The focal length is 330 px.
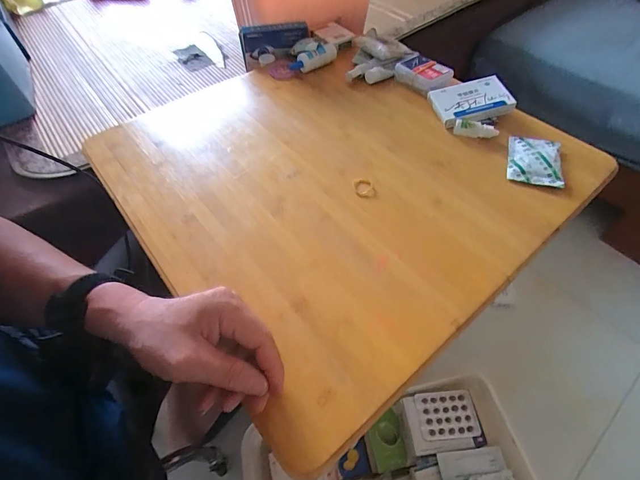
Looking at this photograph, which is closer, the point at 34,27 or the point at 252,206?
the point at 252,206

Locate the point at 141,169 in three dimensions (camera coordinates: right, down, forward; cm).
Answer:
(-25.9, -10.2, 48.4)

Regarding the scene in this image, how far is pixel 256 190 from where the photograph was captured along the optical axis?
452 mm

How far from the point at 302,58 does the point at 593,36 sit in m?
0.87

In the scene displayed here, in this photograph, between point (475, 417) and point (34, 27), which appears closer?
point (475, 417)

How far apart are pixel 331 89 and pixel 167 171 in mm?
319

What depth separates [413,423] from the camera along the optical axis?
1.501ft

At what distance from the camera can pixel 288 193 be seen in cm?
45.0

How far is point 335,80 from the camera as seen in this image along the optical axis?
61.2 centimetres

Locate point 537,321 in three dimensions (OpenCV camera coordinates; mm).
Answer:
(575, 217, 881)

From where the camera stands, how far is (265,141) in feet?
1.71

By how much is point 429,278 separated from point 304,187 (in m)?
0.20

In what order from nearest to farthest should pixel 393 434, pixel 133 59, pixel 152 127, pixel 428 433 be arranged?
pixel 428 433
pixel 393 434
pixel 152 127
pixel 133 59

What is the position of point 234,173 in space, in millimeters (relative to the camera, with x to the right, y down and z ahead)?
(-121, -93, 471)

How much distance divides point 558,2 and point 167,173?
4.303ft

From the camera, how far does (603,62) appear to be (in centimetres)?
86.6

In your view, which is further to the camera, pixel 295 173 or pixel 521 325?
pixel 521 325

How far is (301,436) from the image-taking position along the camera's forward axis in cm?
28.8

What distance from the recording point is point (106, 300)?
283 millimetres

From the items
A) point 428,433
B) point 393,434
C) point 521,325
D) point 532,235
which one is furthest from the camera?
point 521,325

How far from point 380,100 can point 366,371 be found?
455 mm

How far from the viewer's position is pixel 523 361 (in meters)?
0.88

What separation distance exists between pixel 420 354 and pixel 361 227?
6.43 inches
